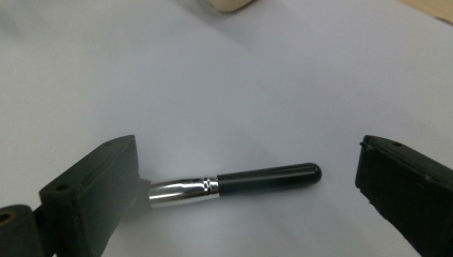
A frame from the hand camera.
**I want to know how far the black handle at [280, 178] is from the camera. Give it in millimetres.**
171 millimetres

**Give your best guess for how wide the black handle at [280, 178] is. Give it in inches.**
0.6 inches

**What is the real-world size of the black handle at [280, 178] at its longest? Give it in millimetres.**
76 millimetres

